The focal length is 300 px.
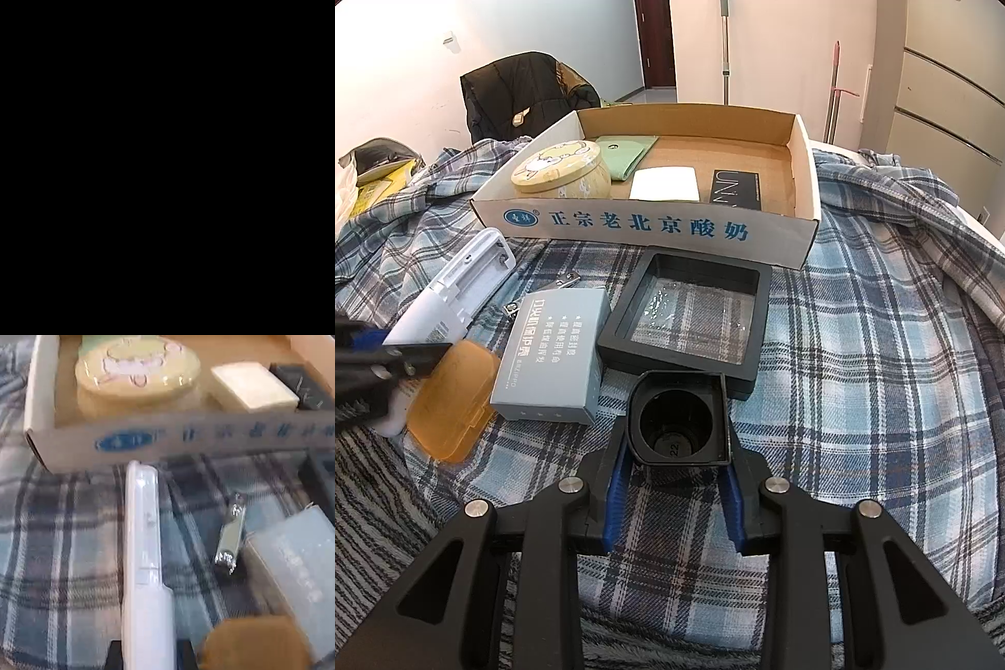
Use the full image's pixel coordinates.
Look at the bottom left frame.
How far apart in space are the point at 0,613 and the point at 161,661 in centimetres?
7.4

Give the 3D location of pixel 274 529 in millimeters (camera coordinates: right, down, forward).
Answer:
(49, 11, 131)

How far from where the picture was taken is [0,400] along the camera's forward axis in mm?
217

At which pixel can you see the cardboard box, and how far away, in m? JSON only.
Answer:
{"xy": [201, 437], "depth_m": 0.164}

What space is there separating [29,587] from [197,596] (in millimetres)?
82

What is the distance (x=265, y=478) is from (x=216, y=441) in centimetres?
3.6

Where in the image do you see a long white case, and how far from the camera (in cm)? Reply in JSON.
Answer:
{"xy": [144, 585], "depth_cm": 10.1}

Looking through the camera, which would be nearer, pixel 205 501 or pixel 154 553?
pixel 154 553

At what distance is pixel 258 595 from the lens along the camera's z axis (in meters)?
0.134

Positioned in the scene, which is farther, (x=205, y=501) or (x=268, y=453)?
(x=268, y=453)

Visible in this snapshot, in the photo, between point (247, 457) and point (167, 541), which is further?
point (247, 457)

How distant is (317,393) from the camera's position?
0.657 ft

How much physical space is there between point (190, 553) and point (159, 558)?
3.6 cm

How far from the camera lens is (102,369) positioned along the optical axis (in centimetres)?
14.8

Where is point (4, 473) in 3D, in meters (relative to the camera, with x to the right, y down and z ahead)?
(-0.101, -0.023, 0.170)

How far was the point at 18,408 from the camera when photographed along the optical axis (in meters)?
0.205

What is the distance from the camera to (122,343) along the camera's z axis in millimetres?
165

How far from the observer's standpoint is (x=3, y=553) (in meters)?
0.141

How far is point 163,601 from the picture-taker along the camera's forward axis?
0.099 m
